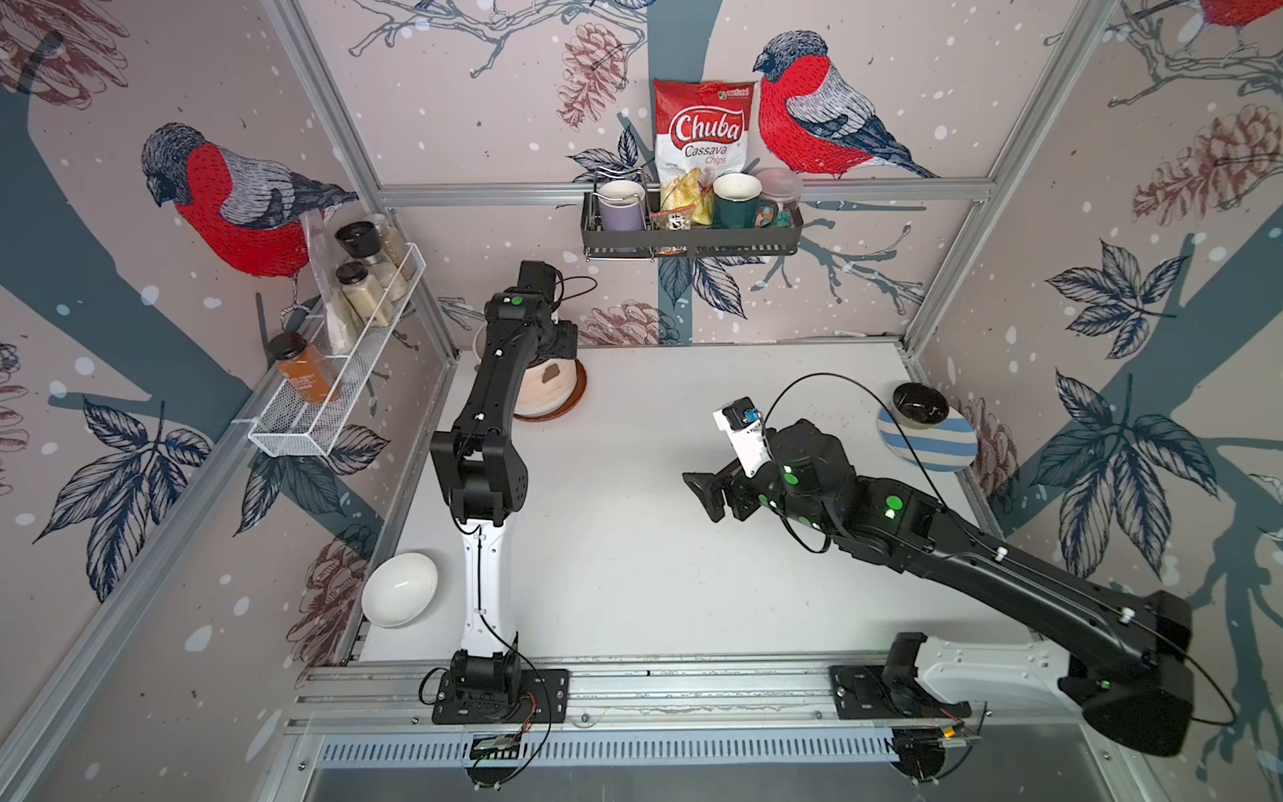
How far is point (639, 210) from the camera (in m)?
0.823
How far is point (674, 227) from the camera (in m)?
0.860
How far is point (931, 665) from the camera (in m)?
0.613
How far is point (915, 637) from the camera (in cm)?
66.7
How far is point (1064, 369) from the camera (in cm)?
82.6
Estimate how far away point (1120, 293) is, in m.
0.713
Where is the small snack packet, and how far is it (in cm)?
(671, 220), 86.0 cm
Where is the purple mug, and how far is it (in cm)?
(621, 202), 81.0 cm
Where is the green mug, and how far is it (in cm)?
(737, 198), 80.7 cm
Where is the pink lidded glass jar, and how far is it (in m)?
(781, 186), 0.862 m
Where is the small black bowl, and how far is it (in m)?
(917, 405), 1.078 m
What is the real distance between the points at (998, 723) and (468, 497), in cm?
83.1
